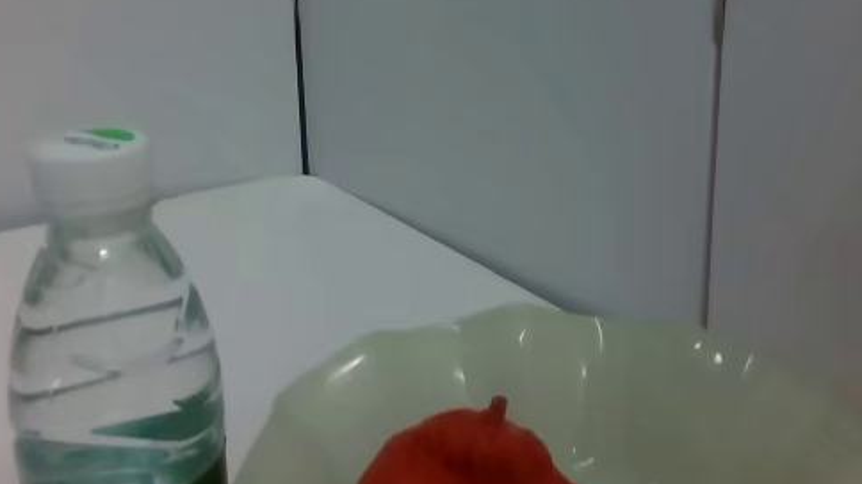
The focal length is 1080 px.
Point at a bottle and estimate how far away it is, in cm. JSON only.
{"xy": [114, 365], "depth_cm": 29.8}
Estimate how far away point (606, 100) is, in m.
0.555
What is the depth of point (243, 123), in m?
0.820
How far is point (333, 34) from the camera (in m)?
0.782
